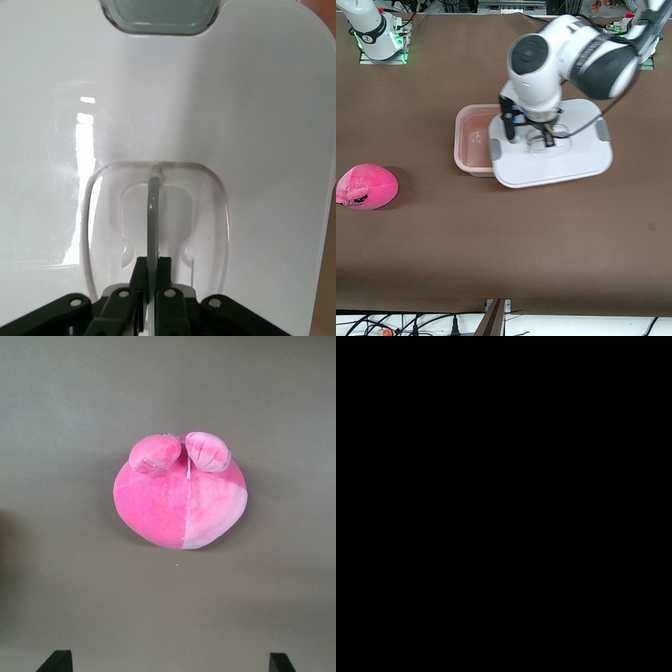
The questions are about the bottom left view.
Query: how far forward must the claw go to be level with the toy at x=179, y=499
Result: The toy at x=179, y=499: 25.7 centimetres.
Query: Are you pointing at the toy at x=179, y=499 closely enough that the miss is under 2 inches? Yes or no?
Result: no
